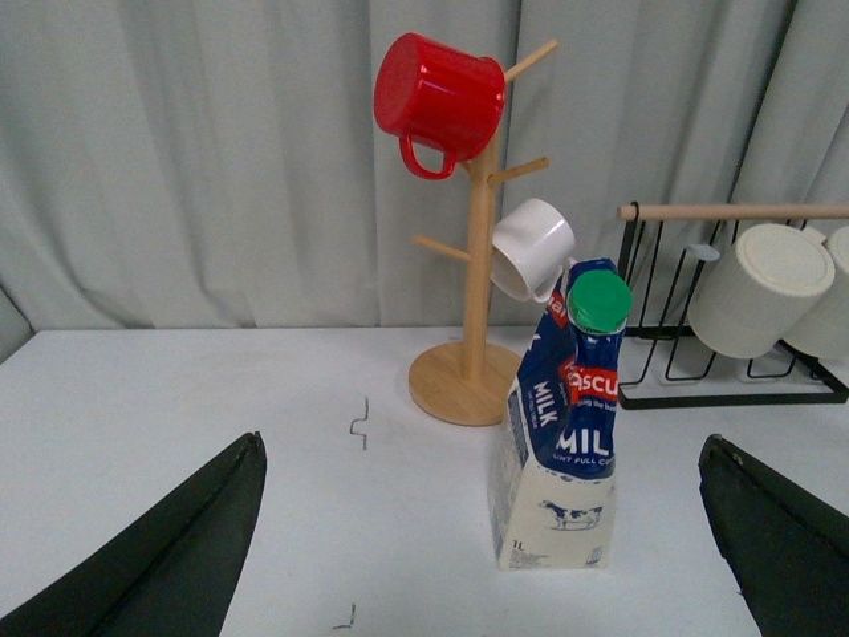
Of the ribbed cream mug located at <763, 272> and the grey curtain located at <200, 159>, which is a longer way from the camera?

the grey curtain

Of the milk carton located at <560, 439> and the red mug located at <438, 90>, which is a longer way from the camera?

the red mug

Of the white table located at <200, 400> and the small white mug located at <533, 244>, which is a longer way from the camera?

the white table

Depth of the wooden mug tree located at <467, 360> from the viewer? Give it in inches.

about 19.7 inches

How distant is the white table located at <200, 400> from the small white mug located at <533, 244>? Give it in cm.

about 34.6 centimeters

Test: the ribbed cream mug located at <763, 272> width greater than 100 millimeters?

no

